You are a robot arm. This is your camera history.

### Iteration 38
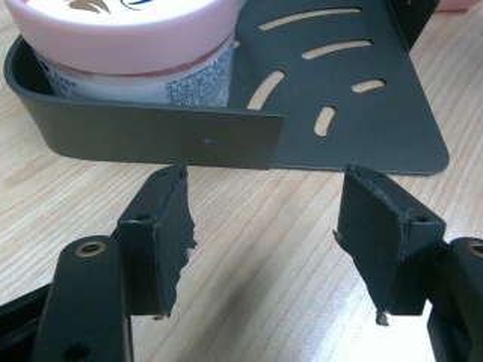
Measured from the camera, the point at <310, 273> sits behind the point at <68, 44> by 31 mm.

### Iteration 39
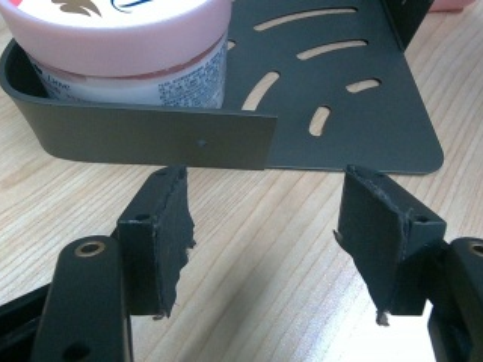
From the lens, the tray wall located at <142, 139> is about 149 mm away.
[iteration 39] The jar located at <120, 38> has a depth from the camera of 110 mm.

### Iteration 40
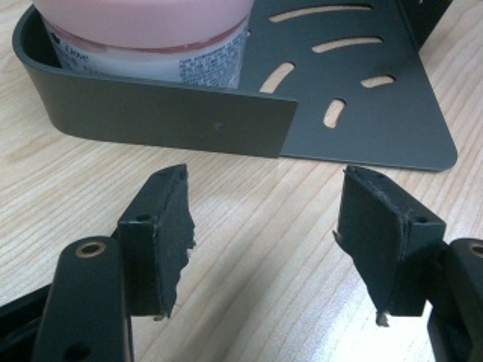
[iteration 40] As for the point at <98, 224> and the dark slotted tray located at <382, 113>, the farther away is the dark slotted tray located at <382, 113>.

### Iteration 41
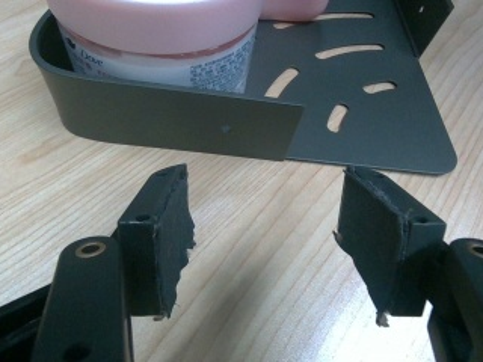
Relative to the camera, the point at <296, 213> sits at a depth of 157 mm.
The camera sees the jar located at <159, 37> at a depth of 119 mm.
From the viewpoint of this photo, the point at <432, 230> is 71 mm away.
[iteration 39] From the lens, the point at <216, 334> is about 128 mm away.
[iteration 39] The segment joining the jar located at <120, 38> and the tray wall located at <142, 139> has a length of 49 mm.
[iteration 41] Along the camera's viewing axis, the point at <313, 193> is 165 mm out.
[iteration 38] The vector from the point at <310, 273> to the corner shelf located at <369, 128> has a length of 95 mm.
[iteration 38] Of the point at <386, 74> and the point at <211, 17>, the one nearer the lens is the point at <211, 17>.
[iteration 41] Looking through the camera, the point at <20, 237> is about 134 mm away.
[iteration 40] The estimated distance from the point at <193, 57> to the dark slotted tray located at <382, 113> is 120 mm.
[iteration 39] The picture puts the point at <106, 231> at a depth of 146 mm.
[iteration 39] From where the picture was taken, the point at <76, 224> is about 147 mm away.
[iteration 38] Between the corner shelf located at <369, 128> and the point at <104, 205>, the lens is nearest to the point at <104, 205>.
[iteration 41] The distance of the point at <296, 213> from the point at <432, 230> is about 88 mm.
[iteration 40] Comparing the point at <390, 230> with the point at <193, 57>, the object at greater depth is the point at <193, 57>.
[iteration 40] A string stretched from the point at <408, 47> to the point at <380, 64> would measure 33 mm.
